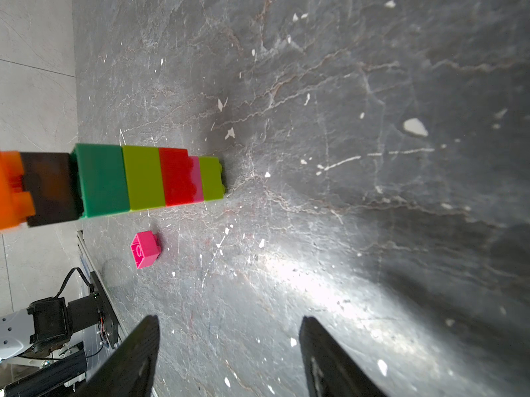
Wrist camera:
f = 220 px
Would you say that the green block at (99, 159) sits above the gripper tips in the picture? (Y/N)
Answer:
Y.
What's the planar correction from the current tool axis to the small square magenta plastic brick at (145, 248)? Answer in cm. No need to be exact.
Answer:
left by 11 and down by 8
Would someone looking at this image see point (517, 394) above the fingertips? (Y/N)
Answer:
N.
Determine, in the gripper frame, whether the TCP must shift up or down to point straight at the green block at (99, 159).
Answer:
up
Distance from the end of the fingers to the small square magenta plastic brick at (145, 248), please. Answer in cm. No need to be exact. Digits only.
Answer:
20
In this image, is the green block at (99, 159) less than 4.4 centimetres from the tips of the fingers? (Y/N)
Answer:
N.
